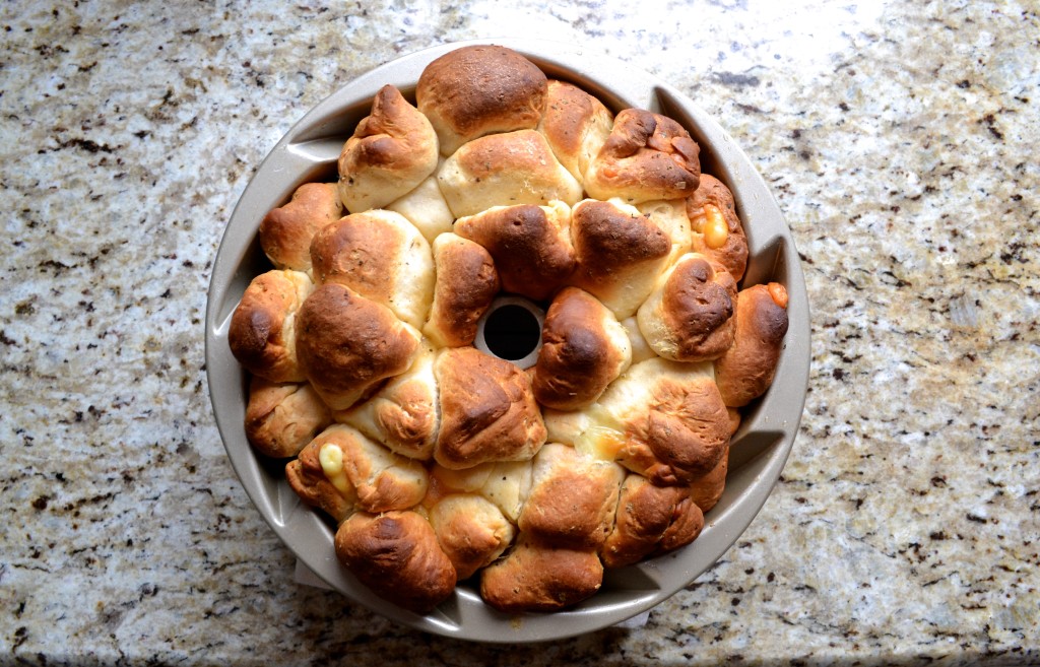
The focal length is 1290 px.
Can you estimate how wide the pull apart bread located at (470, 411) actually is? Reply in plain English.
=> The span of the pull apart bread located at (470, 411) from edge to edge is 23.0 centimeters.
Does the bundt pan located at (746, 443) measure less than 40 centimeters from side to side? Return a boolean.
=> True
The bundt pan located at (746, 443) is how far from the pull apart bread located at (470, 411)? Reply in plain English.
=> The pull apart bread located at (470, 411) and the bundt pan located at (746, 443) are 13.7 centimeters apart.
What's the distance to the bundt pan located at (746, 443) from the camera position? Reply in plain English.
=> Looking through the camera, the bundt pan located at (746, 443) is about 58.5 centimeters away.
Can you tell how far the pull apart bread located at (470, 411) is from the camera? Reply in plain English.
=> The camera's distance to the pull apart bread located at (470, 411) comes out to 52.6 centimeters.
